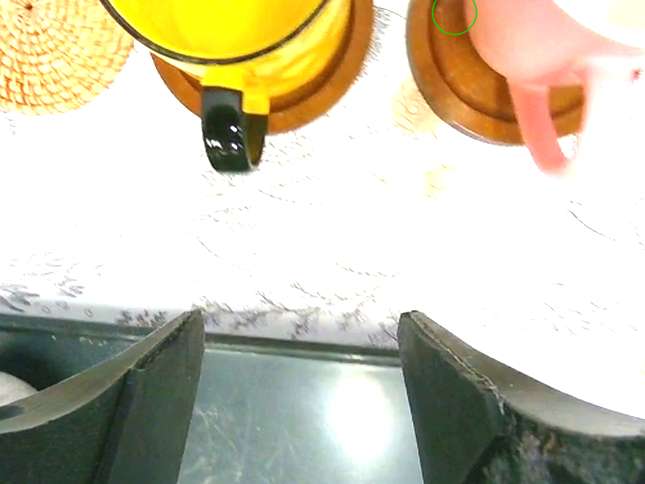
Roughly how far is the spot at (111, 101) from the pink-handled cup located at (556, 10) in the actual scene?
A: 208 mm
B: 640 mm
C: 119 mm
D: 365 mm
A
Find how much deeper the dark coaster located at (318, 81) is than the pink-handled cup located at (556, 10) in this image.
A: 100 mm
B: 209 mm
A
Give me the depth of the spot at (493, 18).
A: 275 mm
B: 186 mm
B
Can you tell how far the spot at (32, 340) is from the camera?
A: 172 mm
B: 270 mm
B
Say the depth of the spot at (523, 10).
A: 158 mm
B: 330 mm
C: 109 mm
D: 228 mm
A
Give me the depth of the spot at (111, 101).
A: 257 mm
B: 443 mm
A
